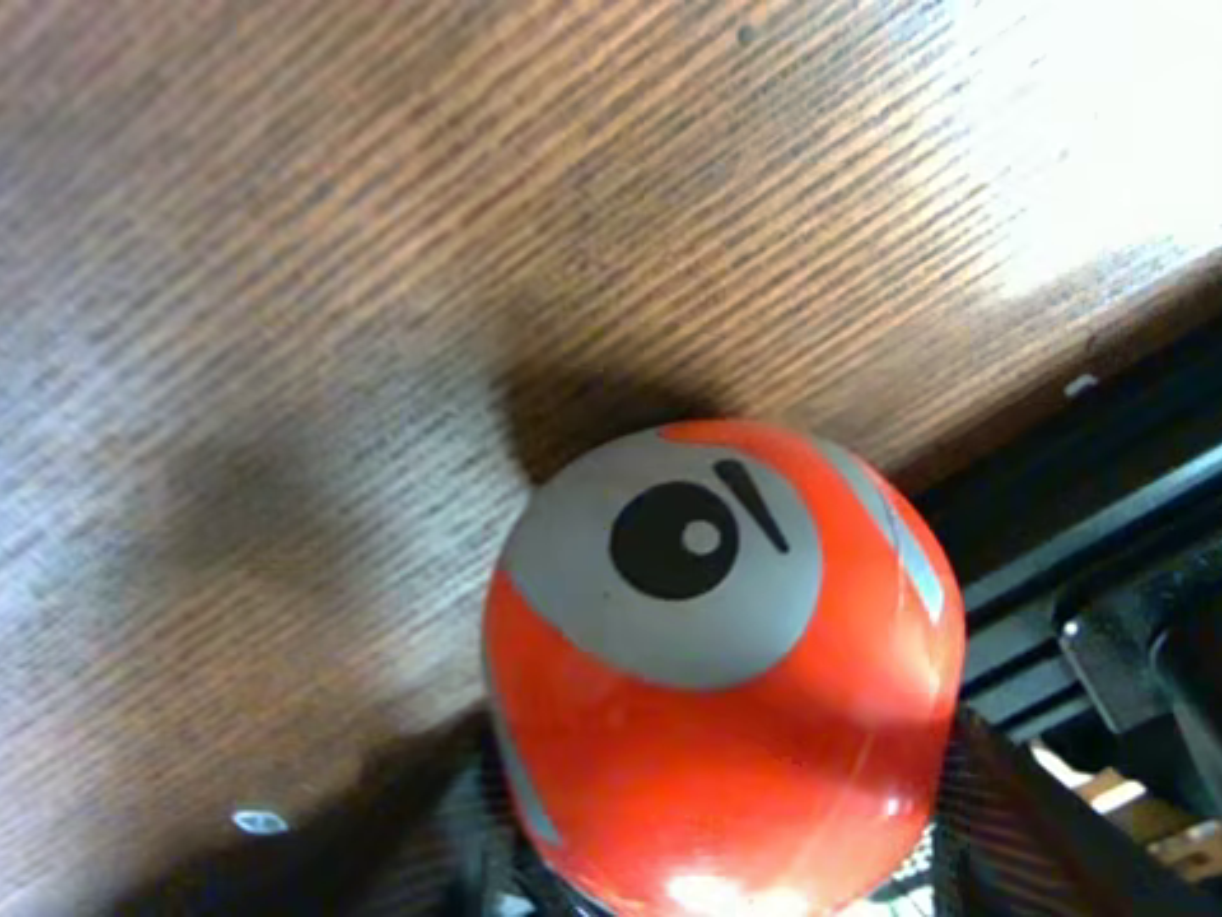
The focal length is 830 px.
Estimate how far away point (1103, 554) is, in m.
0.122
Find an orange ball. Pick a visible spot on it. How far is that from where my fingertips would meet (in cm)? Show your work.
Where the fingertips would meet: at (722, 753), depth ≈ 9.5 cm
Orange ball: at (721, 622), depth ≈ 8.0 cm
Ahead = object depth - fingertip depth = 8.0 - 9.5 = -1.5 cm
Right of the fingertips ≈ 0.0 cm
Down from the fingertips ≈ -1.8 cm
Distance = sqrt(ahead^2 + right^2 + down^2) = sqrt((-1.5)^2 + 0.0^2 + (-1.8)^2) = 2.3 cm
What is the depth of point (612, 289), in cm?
9.6
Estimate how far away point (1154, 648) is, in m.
0.131
